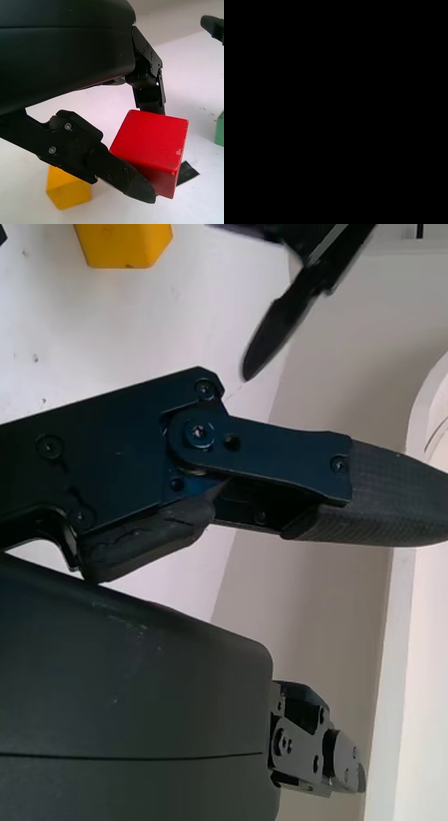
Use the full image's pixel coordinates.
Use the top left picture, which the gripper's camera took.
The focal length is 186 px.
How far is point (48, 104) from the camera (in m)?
0.443
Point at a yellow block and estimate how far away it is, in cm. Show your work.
Position in the image: (68, 191)
Opposite edges: (46, 182), (85, 202)
Span in the image = √((85 - 46)² + (202 - 182)²) = 44 px
Actual span ≈ 5.6 cm
Distance from the camera = focal length × actual span / span in the image = 186 × 5.6 / 44 = 23.7 cm
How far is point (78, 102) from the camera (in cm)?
42.1
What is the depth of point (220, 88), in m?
0.355
